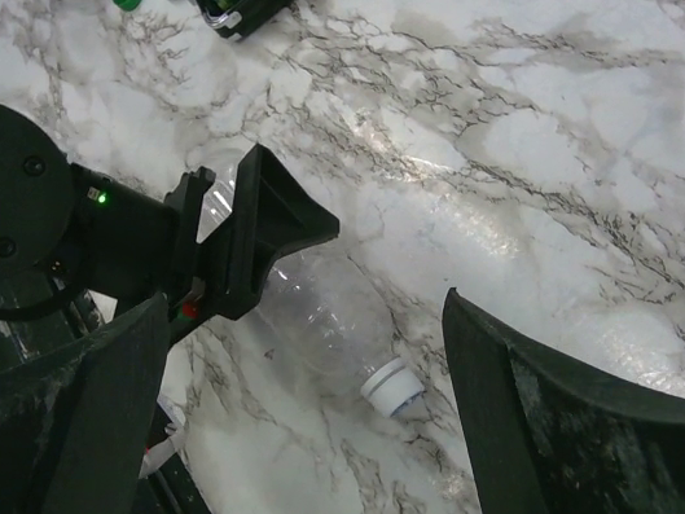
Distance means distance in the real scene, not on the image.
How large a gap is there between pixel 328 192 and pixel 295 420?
163 millimetres

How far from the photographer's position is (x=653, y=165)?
0.294 metres

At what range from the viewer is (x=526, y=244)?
31.4 cm

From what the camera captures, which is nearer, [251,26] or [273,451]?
[273,451]

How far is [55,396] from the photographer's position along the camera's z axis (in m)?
0.086

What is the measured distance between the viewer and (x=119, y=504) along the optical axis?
0.114 metres

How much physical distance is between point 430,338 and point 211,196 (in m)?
0.210

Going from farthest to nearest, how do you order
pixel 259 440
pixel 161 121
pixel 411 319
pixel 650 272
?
pixel 161 121 → pixel 259 440 → pixel 411 319 → pixel 650 272

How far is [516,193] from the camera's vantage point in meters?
0.322

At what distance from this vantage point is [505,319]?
31.1cm

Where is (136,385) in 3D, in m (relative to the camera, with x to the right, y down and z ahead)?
(-0.051, 0.031, 0.123)

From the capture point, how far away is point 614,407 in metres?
0.072

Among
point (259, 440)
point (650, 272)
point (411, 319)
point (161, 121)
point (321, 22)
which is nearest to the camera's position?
point (650, 272)

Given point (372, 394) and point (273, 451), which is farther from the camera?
point (273, 451)

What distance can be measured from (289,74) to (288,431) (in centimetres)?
27.5

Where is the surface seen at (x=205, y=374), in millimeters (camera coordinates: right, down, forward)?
(-105, 90, 388)

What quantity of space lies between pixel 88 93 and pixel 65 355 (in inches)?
19.24

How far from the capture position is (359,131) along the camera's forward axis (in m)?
0.373

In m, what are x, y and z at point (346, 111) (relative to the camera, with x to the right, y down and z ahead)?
(0.003, -0.109, 0.381)

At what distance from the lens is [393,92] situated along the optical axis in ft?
1.208

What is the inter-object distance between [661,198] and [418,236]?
0.461 ft

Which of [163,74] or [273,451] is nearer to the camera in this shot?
[273,451]

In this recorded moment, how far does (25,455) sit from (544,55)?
1.151ft
